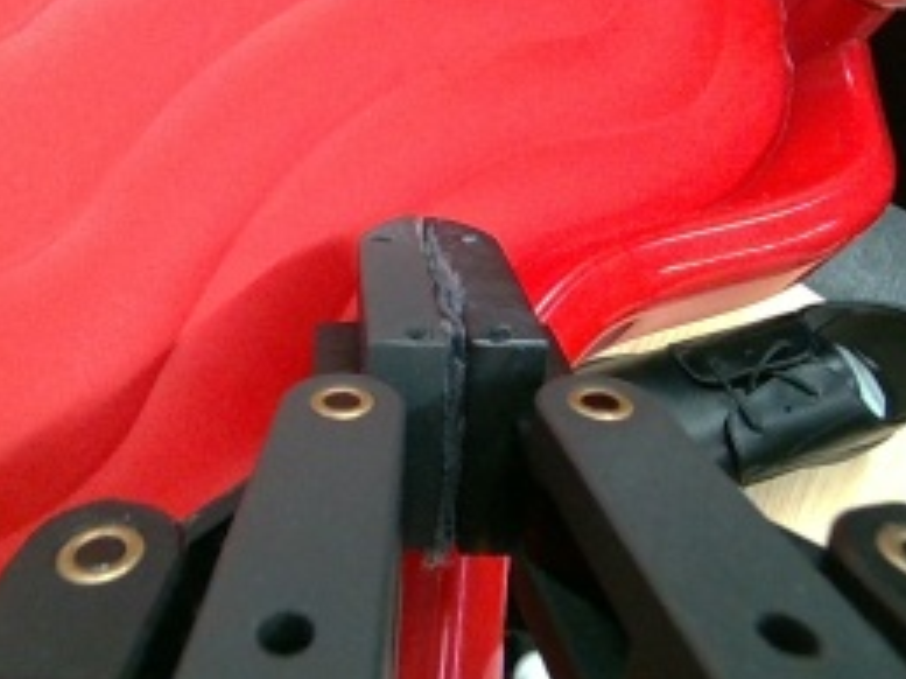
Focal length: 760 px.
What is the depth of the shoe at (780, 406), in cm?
40.6
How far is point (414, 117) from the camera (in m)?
0.12
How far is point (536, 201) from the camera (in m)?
0.13
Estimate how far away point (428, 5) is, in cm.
12.3
